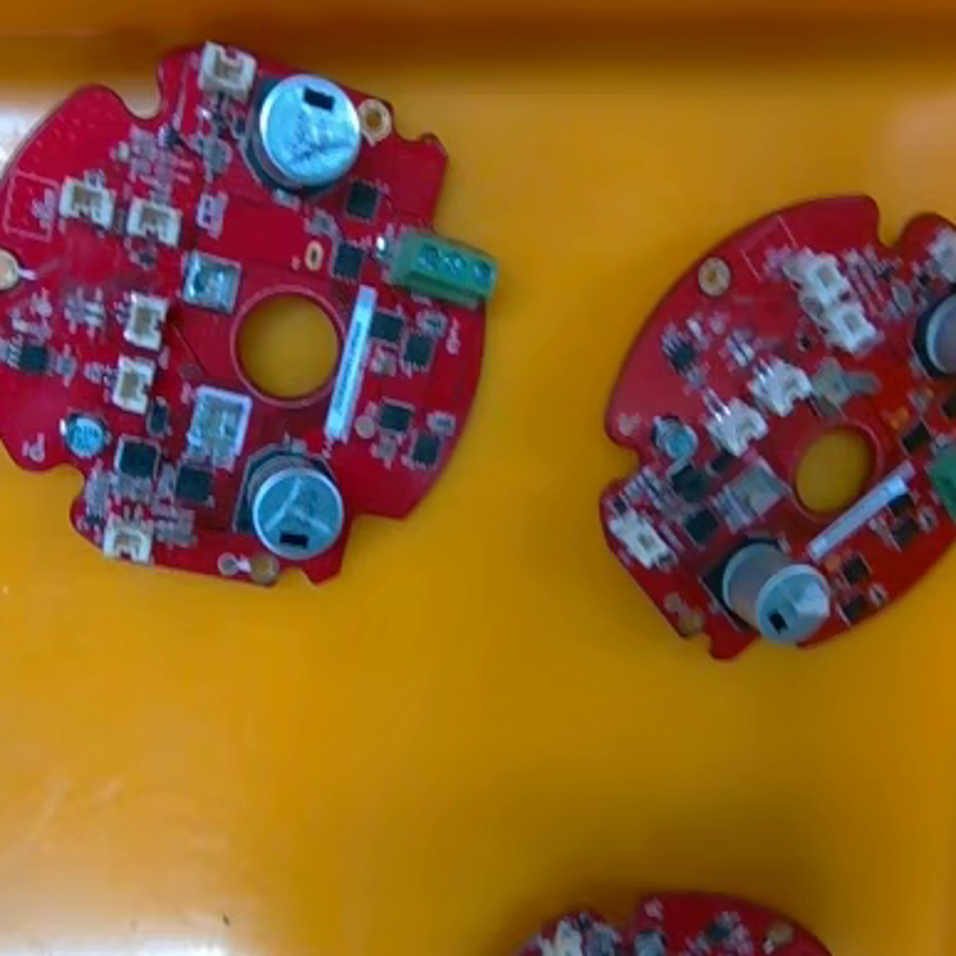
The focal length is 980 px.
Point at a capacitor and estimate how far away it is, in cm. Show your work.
Location: (783, 600)
Edges: (725, 567), (823, 621)
Size in the image = √((823 - 725)² + (621 - 567)²) = 112 px
Actual size ≈ 2.1 cm
Distance = focal length · actual size / size in the image = 980 · 2.1 / 112 = 18.4 cm
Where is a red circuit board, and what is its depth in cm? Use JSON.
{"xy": [739, 308], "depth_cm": 18.1}
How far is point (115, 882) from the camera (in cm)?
21.1
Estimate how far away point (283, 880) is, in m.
0.217
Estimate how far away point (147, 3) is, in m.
0.156
